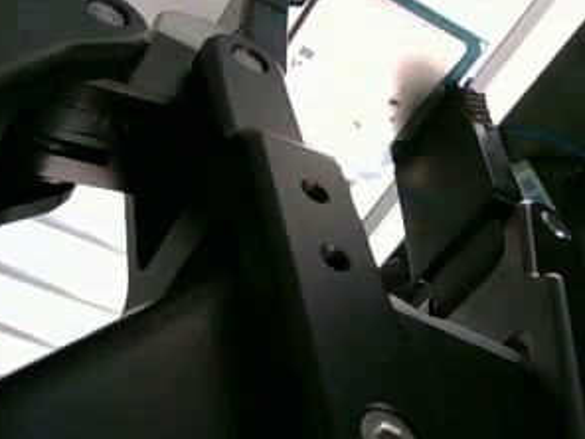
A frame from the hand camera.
Distance of the spot at (109, 376) from the lens in centimeters? No need to be exact. Just the number.
7
the depth at the spot at (443, 349) in centimeters? No need to be exact. Just the number.
9
am i right that the spot at (238, 56) is further from camera than the spot at (584, 214)
No.
What's farther from the viewpoint: the spot at (570, 93) or the spot at (370, 147)?
spot at (570, 93)
